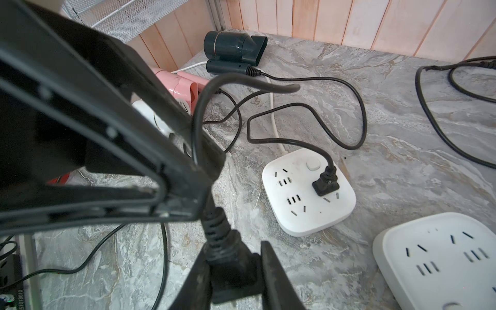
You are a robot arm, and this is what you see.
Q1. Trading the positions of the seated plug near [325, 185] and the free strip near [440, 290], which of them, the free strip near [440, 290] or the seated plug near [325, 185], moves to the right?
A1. the seated plug

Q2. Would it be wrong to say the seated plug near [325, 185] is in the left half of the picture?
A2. yes

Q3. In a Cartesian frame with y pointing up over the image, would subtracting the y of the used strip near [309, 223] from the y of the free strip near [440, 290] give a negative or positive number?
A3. negative

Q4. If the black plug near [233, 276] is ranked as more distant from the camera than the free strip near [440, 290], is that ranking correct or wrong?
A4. wrong

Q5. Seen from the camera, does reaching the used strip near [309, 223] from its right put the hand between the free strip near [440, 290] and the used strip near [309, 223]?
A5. yes

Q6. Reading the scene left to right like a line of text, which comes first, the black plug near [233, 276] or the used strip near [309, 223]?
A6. the black plug

